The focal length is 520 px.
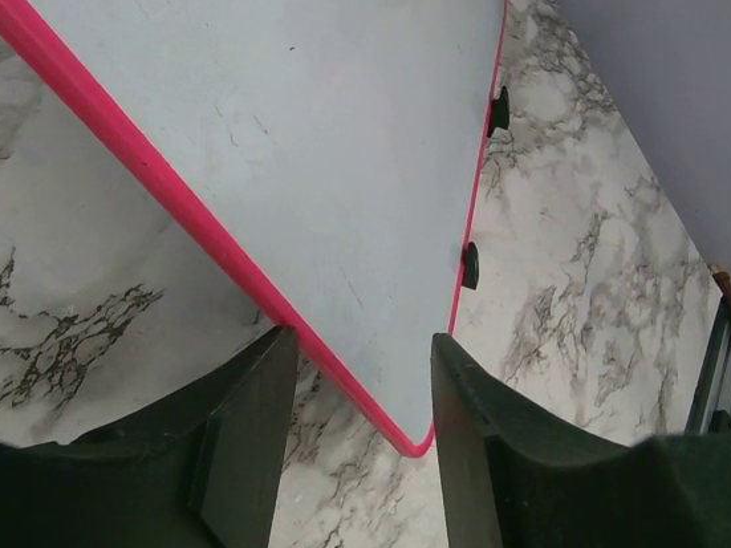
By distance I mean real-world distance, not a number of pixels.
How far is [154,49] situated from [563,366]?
0.365 m

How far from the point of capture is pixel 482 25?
1.254 ft

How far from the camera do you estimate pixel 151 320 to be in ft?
0.757

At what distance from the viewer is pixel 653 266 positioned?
21.15 inches

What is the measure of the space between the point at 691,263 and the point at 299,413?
54.8cm

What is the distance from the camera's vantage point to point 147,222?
0.794 ft

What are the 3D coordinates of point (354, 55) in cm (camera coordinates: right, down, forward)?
(-0.4, -8.5, 20.3)

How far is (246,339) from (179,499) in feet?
0.619

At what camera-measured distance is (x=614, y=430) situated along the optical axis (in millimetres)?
414

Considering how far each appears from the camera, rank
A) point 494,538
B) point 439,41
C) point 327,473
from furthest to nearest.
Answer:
1. point 439,41
2. point 327,473
3. point 494,538

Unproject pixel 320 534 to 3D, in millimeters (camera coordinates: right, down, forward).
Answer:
(-22, 125, 248)

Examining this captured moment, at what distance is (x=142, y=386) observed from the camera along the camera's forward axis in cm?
22.1

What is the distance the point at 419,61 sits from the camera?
264 mm

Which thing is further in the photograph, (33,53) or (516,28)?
(516,28)

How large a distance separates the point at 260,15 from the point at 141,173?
68 mm

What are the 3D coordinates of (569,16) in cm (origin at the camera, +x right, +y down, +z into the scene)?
(23.6, -29.7, 59.3)

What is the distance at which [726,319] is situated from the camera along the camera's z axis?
61.4 cm

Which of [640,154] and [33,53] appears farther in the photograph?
[640,154]

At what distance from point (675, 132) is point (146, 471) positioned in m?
0.691

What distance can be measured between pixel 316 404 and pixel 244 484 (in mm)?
175

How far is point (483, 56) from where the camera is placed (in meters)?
0.380

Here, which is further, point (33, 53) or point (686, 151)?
point (686, 151)

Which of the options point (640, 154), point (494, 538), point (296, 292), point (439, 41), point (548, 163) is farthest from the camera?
point (640, 154)
